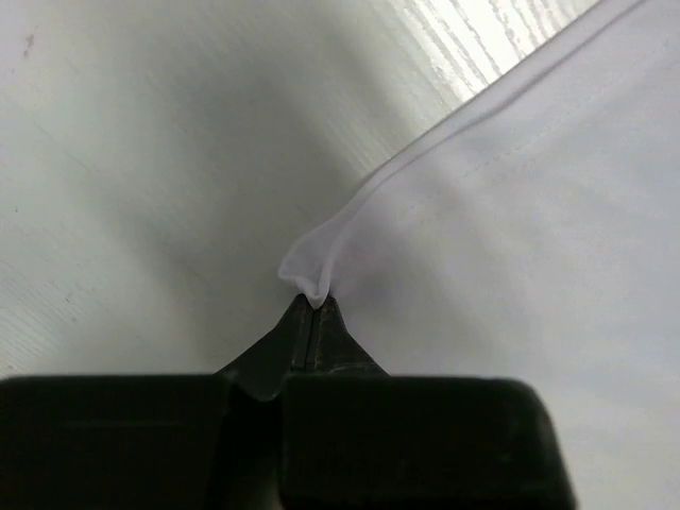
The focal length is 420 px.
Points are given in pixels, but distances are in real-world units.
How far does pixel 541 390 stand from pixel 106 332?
0.569ft

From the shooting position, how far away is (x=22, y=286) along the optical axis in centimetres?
15.6

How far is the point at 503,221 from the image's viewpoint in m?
0.133

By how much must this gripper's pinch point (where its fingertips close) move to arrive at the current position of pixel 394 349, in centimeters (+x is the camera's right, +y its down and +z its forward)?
(2.9, 1.7, 0.9)

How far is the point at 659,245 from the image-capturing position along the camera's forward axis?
133mm

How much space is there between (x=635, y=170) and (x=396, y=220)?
7.2 centimetres

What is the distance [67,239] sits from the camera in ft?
0.478

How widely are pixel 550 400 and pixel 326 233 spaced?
0.114m

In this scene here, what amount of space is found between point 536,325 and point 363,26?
4.53 inches

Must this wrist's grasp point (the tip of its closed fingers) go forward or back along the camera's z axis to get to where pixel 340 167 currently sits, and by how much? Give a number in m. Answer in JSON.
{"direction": "back", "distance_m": 0.021}

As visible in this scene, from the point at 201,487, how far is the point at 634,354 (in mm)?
171

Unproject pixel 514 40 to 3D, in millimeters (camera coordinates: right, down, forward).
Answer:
(48, -58, 109)

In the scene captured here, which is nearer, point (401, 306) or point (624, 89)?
point (624, 89)

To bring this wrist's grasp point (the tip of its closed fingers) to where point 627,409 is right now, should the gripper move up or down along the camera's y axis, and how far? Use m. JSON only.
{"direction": "down", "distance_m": 0.044}

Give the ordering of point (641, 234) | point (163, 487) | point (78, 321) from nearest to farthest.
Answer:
point (163, 487) → point (641, 234) → point (78, 321)

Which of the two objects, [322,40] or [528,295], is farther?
[528,295]

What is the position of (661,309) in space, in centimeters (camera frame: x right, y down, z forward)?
(11.5, 1.8, 14.3)

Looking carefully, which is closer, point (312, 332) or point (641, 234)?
point (312, 332)

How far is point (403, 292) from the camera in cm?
14.7

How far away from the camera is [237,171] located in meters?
0.131

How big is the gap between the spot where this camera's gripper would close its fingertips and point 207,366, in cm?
5.6

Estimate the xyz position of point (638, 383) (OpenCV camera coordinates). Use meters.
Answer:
(0.118, 0.048, 0.159)

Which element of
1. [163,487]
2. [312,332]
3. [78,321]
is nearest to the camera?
[163,487]

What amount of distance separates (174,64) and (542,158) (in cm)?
11.0

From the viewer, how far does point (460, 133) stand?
12.1 centimetres

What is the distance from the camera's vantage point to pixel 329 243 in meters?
0.140

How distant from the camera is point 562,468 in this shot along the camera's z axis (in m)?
0.031
